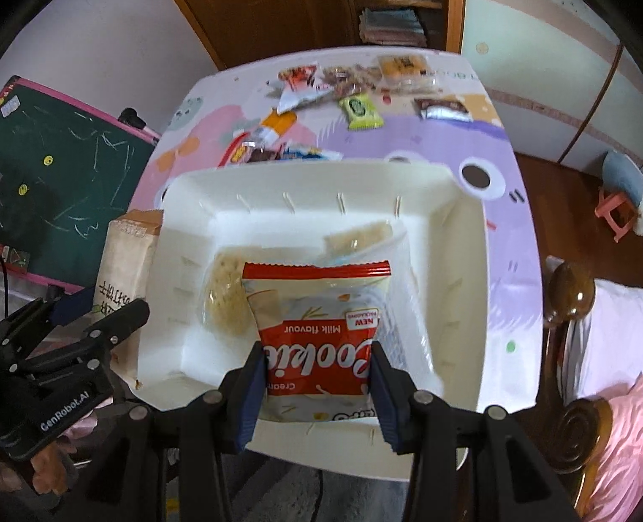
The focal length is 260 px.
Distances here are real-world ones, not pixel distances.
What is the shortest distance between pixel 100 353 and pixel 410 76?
46.6 centimetres

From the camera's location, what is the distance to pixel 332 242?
28.0cm

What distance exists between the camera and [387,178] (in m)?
0.219

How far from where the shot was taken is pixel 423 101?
1.033ft

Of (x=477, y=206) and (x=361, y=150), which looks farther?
(x=361, y=150)

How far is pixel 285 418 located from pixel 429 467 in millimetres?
76

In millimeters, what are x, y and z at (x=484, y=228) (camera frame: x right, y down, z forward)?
(121, -26, 164)

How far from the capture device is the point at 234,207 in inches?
12.10

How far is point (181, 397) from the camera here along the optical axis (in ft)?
0.701

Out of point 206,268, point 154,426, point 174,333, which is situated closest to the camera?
point 154,426

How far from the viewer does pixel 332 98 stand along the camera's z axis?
13.82 inches

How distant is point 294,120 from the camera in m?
0.355

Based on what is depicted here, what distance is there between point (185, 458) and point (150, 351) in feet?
0.796

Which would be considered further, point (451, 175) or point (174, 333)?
point (174, 333)

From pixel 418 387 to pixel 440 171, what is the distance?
177 mm

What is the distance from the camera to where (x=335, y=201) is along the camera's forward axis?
0.883ft

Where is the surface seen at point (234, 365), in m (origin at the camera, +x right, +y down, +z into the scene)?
(-0.097, 0.114, 0.258)

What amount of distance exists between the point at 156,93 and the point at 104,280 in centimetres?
127.9

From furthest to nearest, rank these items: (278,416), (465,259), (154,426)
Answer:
(465,259) → (278,416) → (154,426)

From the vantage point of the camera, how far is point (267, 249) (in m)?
0.293

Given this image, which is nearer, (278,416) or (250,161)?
(278,416)

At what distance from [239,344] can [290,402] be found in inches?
7.19

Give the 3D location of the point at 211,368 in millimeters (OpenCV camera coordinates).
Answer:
(-128, 123, 262)
